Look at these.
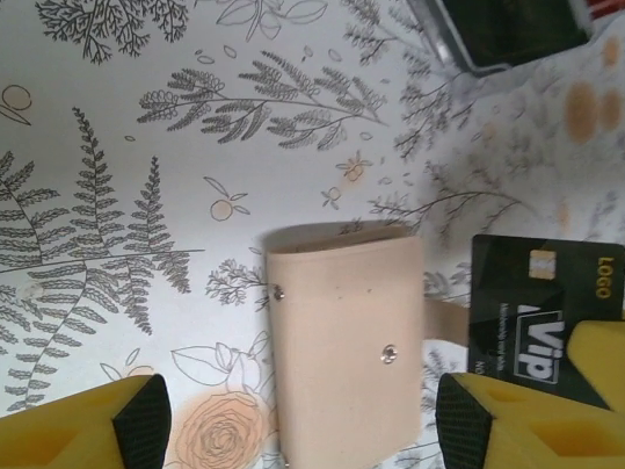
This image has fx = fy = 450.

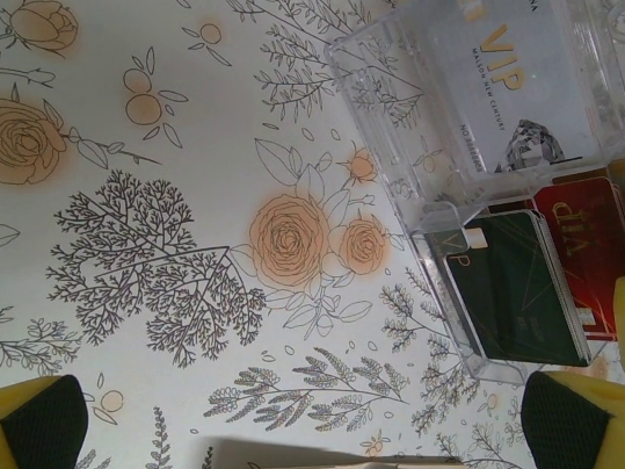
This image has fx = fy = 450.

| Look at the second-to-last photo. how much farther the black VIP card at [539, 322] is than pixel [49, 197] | 4.4 cm |
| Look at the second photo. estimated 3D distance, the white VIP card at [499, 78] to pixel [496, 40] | 1.6 cm |
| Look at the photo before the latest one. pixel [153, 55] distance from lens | 14.9 cm |
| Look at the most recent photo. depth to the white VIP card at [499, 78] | 19.5 cm |
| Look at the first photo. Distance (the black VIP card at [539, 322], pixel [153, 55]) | 17.4 cm |
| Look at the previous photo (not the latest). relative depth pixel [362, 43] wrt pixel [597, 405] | 2.8 cm |
